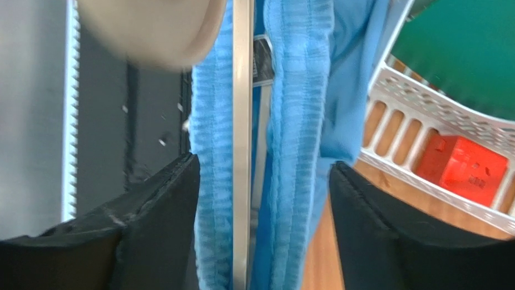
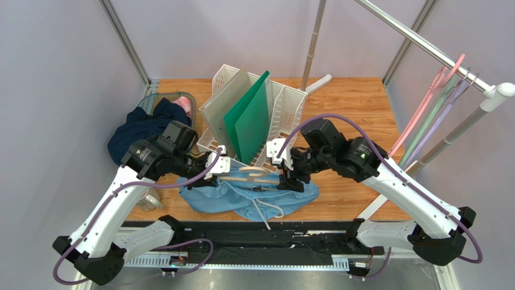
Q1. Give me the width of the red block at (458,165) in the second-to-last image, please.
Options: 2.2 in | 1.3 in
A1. 2.2 in

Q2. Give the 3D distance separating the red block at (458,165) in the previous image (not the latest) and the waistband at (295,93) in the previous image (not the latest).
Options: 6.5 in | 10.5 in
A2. 10.5 in

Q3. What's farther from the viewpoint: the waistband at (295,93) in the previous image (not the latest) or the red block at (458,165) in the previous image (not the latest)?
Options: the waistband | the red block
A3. the red block

